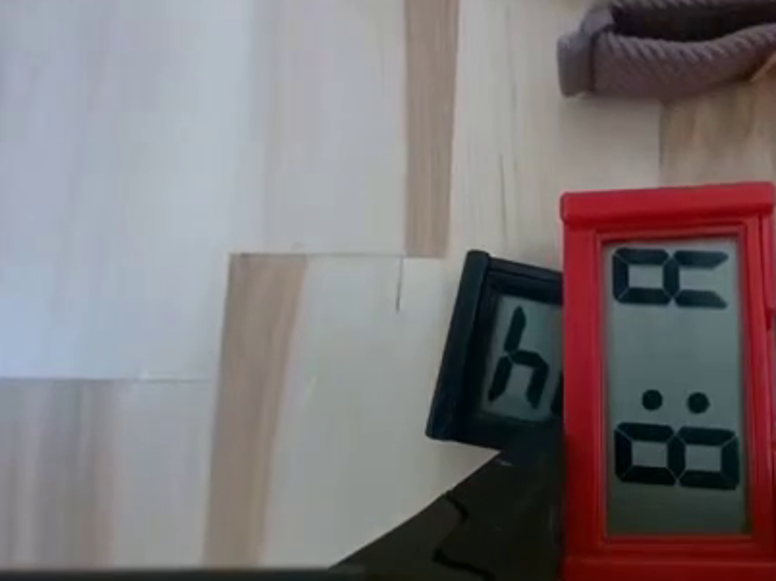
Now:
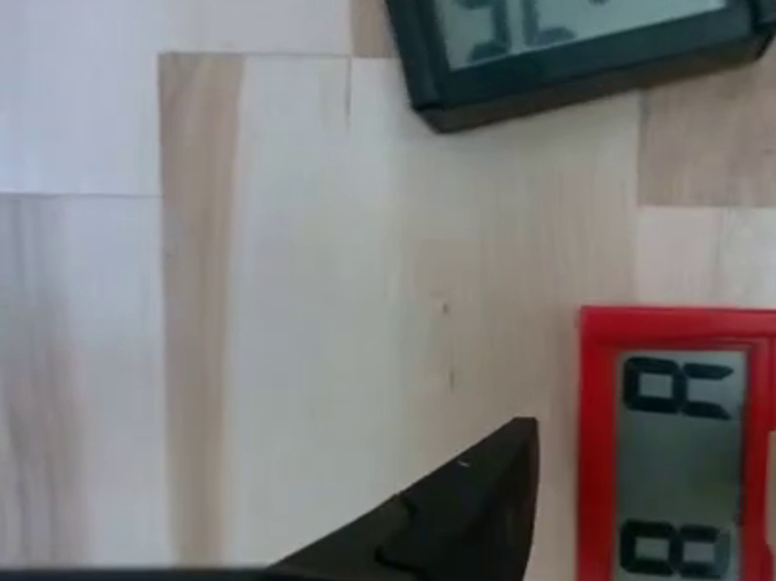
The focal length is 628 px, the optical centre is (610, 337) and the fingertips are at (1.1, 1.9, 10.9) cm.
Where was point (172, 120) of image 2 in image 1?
[236, 312]
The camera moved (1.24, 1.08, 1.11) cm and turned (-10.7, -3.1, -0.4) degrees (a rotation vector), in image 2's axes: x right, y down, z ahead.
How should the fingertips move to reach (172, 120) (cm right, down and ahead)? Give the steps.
Same point in image 1: (236, 312)
Lens distortion: small
With the camera's turn undone = (236, 312) rotated by (10.7, 3.1, 0.4) degrees = (273, 192)
Disparity in x = 273 - 172 = 101 px
Pixels from centre = 273 - 610 = -337 px
Depth = (focal length · move right - pixels from centre · move ahead) / disparity = (628 · 1.24 - (-337) · 1.11) / 101 = (778.72 - (-374.07)) / 101 = 1152.79 / 101 = 11.4 cm
Right of the camera ≈ -8.1 cm
Down from the camera ≈ -4.0 cm
Offset = (right, down, depth) - fingertips = (-8.1, -4.0, 11.4) - (1.1, 1.9, 10.9) = (-9.2, -5.9, 0.5) cm
Would the fingertips close on that exact spot? no
